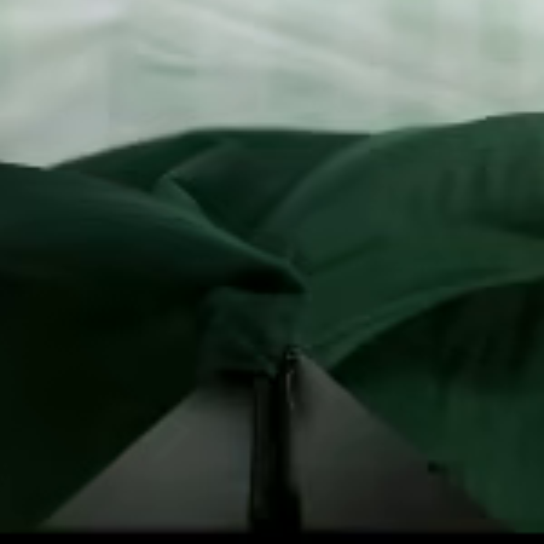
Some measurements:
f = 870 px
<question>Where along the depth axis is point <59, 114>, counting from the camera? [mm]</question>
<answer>298 mm</answer>
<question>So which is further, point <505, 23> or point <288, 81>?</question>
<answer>point <505, 23></answer>
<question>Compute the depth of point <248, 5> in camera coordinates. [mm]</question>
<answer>356 mm</answer>
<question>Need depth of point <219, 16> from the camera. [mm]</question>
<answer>346 mm</answer>
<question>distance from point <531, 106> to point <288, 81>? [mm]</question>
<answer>190 mm</answer>
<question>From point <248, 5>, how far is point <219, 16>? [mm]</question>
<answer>17 mm</answer>
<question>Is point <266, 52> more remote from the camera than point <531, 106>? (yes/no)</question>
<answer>no</answer>
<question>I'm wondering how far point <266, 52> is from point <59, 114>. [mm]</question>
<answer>102 mm</answer>
